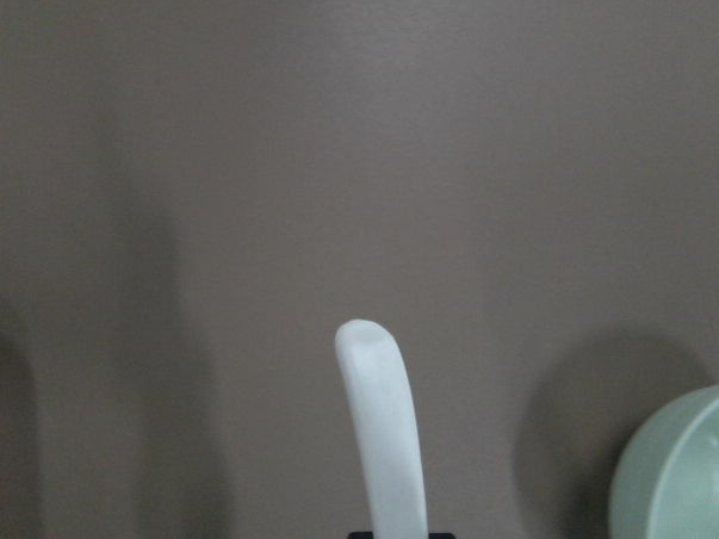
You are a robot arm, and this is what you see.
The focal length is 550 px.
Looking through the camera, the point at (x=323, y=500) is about 9.6 inches away.
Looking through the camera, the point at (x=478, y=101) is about 10.7 inches away.
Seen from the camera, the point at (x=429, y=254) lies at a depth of 10.3 inches.
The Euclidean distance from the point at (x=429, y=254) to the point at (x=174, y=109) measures 5.2 inches.
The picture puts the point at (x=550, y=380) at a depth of 10.7 inches.
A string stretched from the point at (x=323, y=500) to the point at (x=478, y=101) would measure 7.9 inches.
